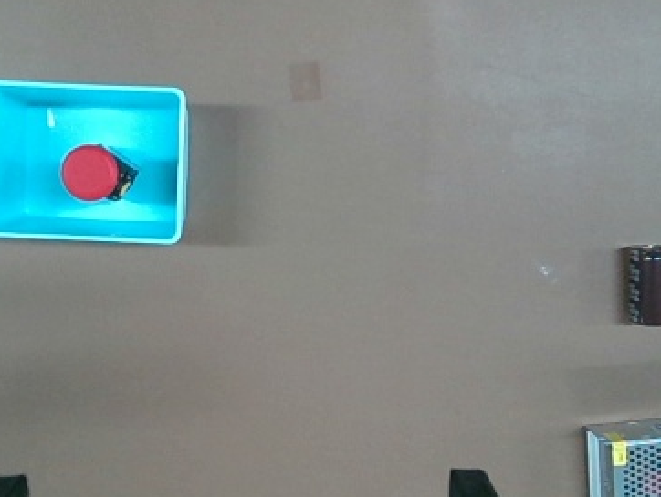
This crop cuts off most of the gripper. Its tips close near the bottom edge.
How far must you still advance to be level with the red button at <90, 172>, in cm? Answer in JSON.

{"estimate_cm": 32.4}

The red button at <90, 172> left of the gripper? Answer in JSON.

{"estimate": true}

